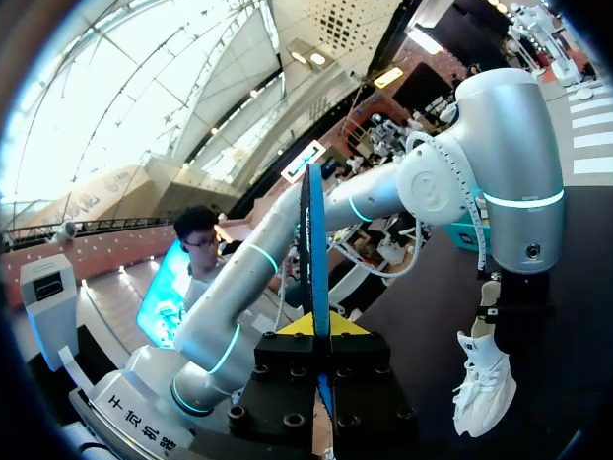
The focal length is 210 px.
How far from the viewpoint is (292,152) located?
283.03 inches

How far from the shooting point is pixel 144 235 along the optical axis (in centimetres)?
287.4

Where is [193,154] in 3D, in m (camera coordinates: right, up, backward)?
(-3.159, 2.104, -4.885)

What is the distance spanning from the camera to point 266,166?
732.5cm

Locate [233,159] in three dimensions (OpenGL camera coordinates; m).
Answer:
(-2.397, 2.288, -6.158)

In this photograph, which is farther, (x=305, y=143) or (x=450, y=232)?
(x=305, y=143)

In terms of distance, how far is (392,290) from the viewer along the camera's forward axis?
855 mm

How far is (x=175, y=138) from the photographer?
4.072 meters

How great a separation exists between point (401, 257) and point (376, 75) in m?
5.586

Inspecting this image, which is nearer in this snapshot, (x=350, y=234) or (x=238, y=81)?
(x=350, y=234)

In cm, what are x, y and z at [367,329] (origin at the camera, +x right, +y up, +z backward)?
(25.1, -42.1, -77.9)

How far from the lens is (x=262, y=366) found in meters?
0.070

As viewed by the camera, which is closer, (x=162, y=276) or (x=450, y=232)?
(x=450, y=232)

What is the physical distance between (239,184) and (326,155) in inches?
131.19

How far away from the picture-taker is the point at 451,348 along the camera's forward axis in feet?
1.248

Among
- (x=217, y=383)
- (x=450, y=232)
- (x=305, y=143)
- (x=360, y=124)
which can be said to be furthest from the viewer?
(x=305, y=143)

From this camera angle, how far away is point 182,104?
3560 mm

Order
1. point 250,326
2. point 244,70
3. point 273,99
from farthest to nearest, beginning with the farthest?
1. point 273,99
2. point 244,70
3. point 250,326

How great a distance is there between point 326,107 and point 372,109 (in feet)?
5.477

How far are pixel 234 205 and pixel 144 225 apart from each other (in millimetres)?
3848

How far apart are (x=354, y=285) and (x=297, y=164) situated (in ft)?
21.174

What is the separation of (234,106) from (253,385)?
244.73 inches

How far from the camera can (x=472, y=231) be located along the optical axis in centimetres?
48.0
